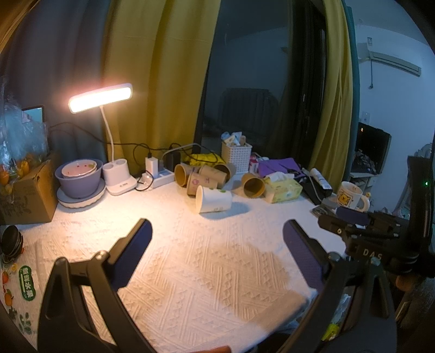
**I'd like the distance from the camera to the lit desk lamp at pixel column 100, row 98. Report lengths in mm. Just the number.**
270

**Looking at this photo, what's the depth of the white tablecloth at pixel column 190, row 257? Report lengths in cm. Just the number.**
29.4

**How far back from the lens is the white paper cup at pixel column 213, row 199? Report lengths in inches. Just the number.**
16.0

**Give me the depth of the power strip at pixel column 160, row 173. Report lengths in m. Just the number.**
0.553

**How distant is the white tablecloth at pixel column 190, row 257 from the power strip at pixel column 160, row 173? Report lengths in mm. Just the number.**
339

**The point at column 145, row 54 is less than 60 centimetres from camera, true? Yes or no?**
Yes

